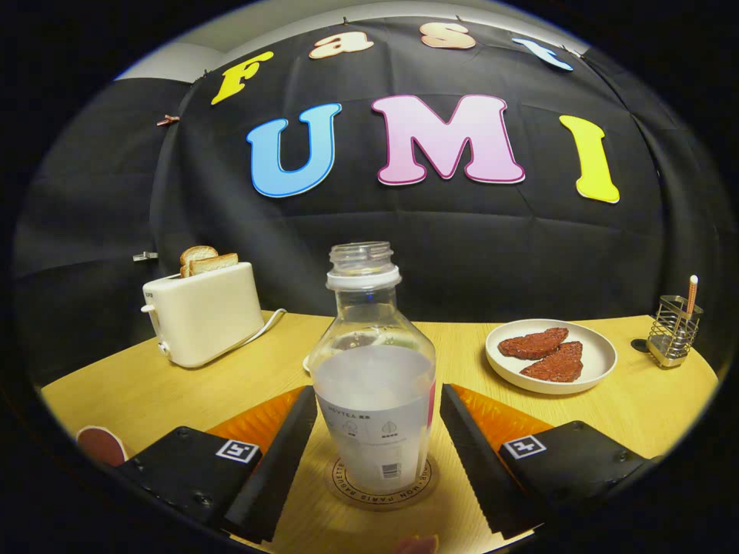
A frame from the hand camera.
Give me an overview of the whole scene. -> A wide-angle view shows a light wooden table in front of a black cloth backdrop decorated with large colorful letters. An open clear bottle with cloudy liquid stands between the gripper's two jaws. Behind it are an off-white appliance with bread sticking out of the top, a dish of reddish-brown food and a small wire holder.
distance from camera to the spot at pixel (243, 276) (cm)? Answer in JSON. -> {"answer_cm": 43.9}
Is the toaster seen at (203, 314) nearer to the point the photo was taken from than the spot at pixel (409, 273)? Answer in JSON. -> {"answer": true}
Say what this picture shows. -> A gripper's two jaws are on either side of an open plastic bottle on a table, with a toaster, a plate of food and a wire holder behind it.
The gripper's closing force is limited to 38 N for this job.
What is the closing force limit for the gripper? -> 38 N
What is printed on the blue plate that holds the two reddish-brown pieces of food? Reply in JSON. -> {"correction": "The plate holding the two reddish-brown pieces is white, not blue.", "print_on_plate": "none visible"}
